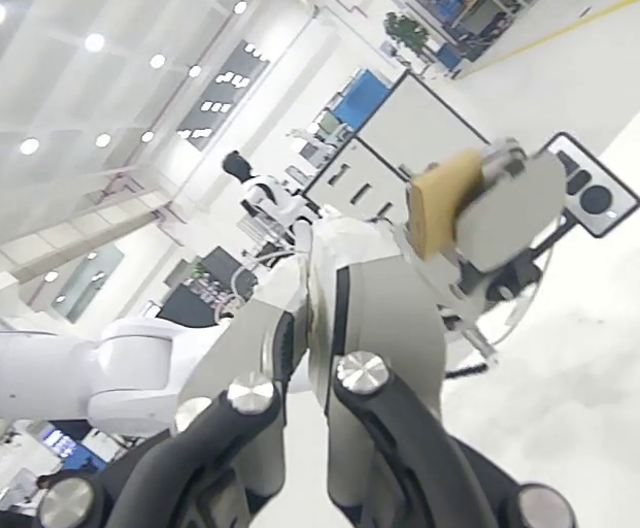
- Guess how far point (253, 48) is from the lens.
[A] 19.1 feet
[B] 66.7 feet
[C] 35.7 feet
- A
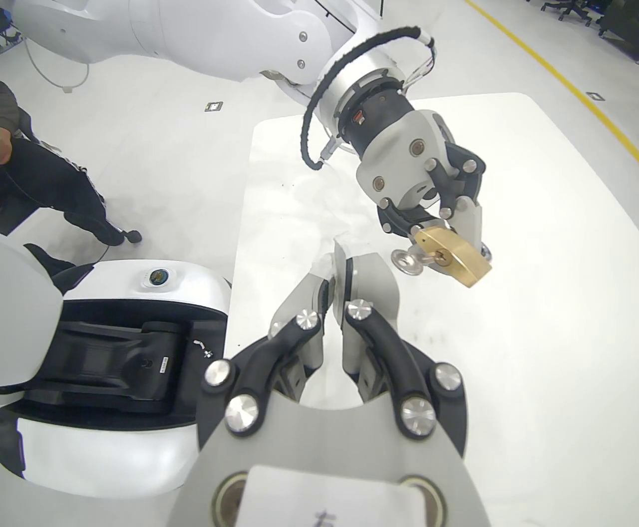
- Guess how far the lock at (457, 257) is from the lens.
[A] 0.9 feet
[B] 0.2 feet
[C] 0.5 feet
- C
